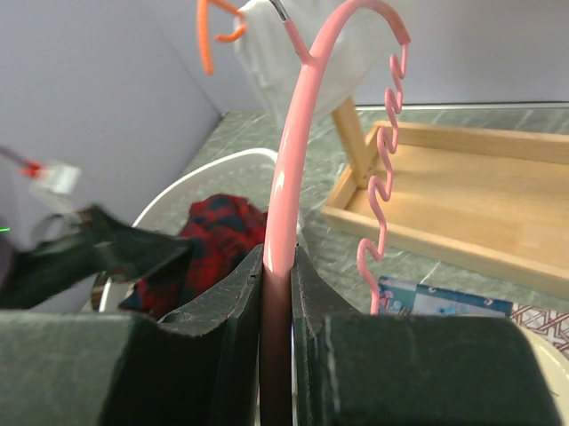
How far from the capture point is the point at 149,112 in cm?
90.6

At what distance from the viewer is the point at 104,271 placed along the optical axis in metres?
0.396

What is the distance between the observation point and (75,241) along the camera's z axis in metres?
0.382

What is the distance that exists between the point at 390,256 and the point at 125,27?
0.798 metres

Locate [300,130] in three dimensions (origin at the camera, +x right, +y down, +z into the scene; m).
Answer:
(0.003, -0.032, 0.136)

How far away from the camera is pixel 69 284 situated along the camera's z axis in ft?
1.274

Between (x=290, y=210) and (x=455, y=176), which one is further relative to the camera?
(x=455, y=176)

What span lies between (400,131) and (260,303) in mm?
630

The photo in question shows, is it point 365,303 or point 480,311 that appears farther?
point 365,303

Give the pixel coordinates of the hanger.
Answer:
(284, 177)

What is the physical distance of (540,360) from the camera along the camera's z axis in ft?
1.323

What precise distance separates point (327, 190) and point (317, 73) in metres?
0.565

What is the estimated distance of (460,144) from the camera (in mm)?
617

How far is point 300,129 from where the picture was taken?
5.35 inches

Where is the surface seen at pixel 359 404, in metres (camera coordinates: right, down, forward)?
(0.006, 0.016, 0.029)

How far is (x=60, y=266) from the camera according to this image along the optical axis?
37.5cm

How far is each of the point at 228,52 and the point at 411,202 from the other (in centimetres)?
59.9

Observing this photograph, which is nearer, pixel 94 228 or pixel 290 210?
pixel 290 210
